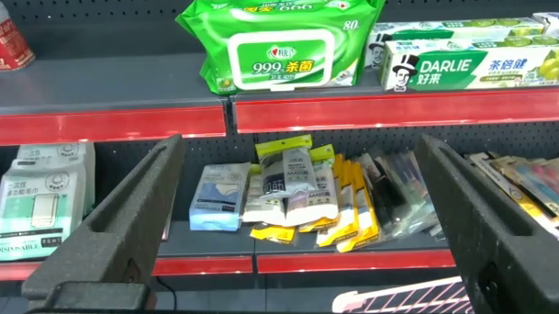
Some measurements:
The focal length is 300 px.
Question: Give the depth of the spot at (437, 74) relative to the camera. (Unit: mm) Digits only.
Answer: 382

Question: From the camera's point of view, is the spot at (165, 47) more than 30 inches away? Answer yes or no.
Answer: No

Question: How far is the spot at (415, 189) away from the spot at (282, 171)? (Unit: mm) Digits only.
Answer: 380

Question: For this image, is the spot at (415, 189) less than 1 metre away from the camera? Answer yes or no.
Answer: Yes

